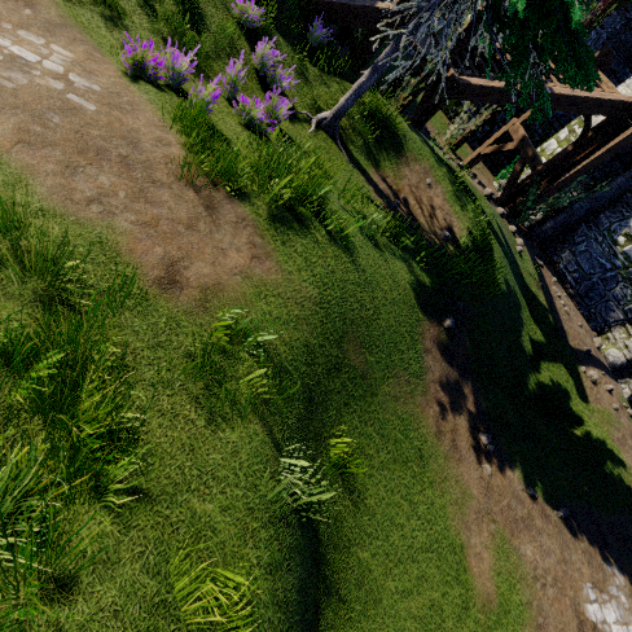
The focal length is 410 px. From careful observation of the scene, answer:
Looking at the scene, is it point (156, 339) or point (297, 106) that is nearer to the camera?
point (156, 339)

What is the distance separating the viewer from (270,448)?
416 cm

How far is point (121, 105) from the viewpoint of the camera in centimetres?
558

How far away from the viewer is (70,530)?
241 cm

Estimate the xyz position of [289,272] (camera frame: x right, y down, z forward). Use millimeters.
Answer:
(-395, -587, 5796)

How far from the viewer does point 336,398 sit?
590 centimetres

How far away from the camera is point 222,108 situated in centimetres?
753

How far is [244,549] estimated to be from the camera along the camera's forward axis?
3387 mm

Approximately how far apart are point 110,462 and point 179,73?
6.46m

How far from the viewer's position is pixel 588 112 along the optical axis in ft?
46.0

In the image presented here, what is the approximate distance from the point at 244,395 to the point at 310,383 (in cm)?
133

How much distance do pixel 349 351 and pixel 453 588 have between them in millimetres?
3813

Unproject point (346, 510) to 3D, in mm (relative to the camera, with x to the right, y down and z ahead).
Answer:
(381, 2577, 5378)

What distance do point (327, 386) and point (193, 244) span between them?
103 inches

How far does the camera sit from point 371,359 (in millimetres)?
6742

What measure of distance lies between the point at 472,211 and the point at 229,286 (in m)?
9.09

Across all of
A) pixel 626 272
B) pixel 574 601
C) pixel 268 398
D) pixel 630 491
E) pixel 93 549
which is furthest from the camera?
pixel 626 272

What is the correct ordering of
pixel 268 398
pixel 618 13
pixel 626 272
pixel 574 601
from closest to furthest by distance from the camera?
pixel 268 398, pixel 574 601, pixel 626 272, pixel 618 13

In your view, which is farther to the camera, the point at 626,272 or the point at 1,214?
the point at 626,272

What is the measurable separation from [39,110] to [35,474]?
417 centimetres

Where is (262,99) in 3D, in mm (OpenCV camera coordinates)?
(-1157, -4457, 8762)

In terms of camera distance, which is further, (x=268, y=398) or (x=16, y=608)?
(x=268, y=398)

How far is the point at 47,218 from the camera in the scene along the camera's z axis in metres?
3.82
